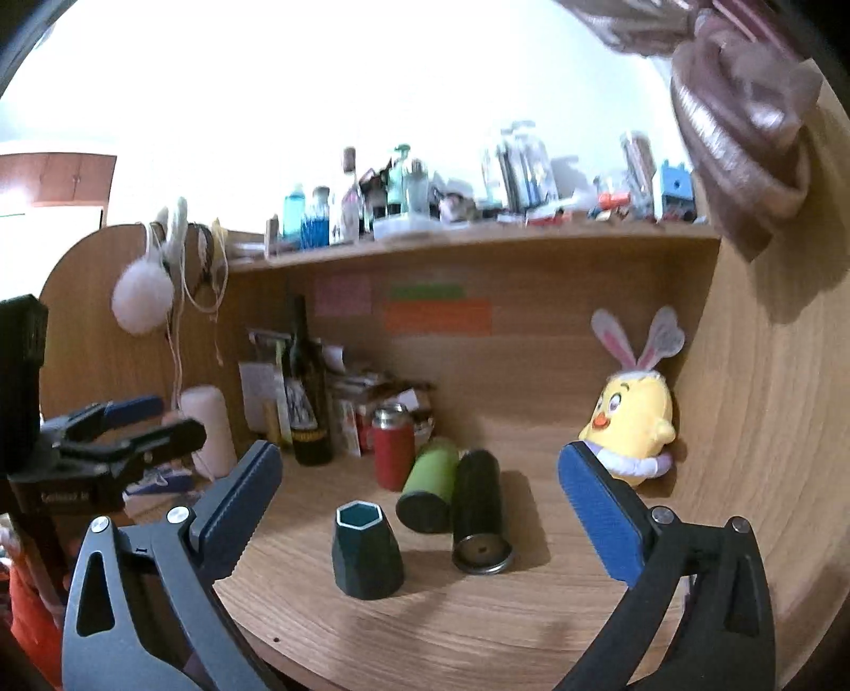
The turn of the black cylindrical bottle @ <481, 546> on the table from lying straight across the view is 86°.
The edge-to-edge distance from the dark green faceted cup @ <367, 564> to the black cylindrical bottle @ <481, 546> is 2.1 inches.
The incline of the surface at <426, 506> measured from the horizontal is 86°.
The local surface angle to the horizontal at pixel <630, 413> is 58°.
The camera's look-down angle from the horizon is 8°.
